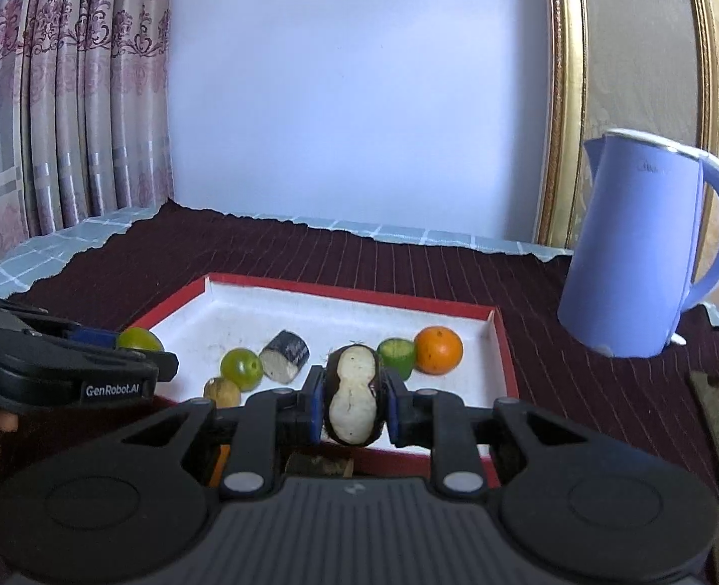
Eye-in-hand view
camera to point column 562, row 424 longer than camera to point column 594, row 32? Reply YES or NO.
NO.
Estimate the real-world distance between point column 559, row 377 and point column 364, row 166. Give it in mm. Number only.
776
Who's closer to the camera, point column 559, row 377 or point column 158, row 202?
point column 559, row 377
distance from camera to point column 197, row 156 in mm? Number only.
1132
More than 400mm between the camera and point column 364, row 166? Reply YES or NO.
YES.
